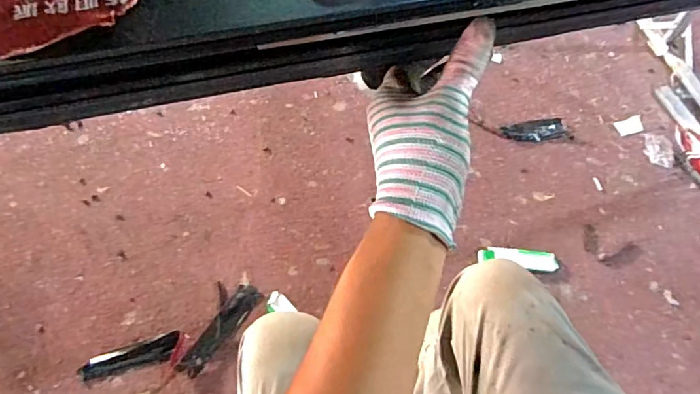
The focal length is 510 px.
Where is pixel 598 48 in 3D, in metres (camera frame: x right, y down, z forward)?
(0.823, -0.490, 1.697)

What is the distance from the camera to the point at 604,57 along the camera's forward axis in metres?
1.673

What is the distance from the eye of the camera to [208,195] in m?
1.322

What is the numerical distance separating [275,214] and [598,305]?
0.816 metres

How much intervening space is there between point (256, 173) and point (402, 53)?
3.386 ft

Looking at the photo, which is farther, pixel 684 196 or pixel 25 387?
pixel 684 196

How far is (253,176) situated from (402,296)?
1.074 meters

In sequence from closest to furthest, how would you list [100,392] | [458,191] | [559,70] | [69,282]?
[458,191]
[100,392]
[69,282]
[559,70]

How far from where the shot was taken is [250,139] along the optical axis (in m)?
1.396

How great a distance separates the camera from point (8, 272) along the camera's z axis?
1.201 metres

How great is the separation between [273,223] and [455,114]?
998 mm

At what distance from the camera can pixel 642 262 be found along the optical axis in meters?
1.294

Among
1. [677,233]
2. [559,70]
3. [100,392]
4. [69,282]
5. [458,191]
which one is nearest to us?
[458,191]

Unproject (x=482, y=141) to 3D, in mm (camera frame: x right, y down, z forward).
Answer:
(375, -157, 1453)

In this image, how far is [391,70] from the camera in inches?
14.58

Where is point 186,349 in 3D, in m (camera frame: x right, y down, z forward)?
(-0.354, 0.329, 1.111)

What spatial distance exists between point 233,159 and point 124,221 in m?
0.312

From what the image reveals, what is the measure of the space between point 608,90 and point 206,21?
1.586 m

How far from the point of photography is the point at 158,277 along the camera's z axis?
1.206 m

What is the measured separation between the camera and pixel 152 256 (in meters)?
1.232

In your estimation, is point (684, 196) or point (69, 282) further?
point (684, 196)

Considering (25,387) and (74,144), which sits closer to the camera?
(25,387)

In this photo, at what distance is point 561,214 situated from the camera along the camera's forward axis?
136.7 cm
